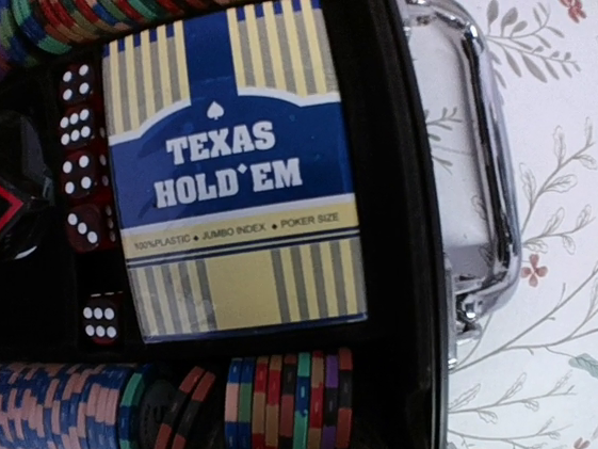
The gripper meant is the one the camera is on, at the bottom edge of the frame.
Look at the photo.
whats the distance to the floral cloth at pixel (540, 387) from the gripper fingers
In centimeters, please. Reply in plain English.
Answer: The fingertips are 10.9 centimeters from the floral cloth.
